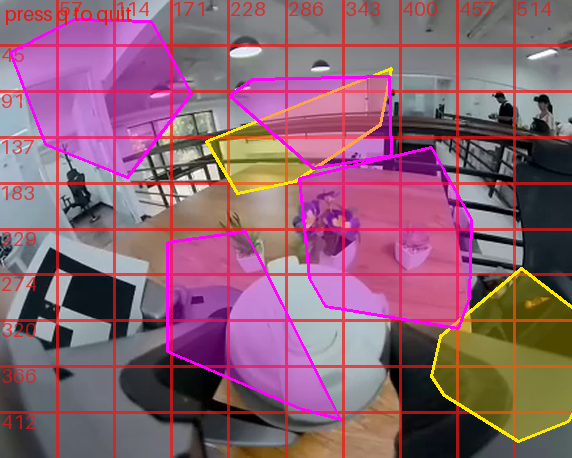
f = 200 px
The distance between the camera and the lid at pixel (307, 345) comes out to 68 millimeters.
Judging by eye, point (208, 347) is 69 millimeters from the camera.
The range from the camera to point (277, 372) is 65 millimeters.
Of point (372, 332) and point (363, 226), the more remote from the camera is point (363, 226).
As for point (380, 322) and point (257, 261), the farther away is point (257, 261).
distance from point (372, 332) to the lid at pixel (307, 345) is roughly 28 millimeters
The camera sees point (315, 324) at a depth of 73 millimeters.
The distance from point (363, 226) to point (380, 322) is 421 millimeters.
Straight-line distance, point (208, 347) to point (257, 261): 305 millimeters.
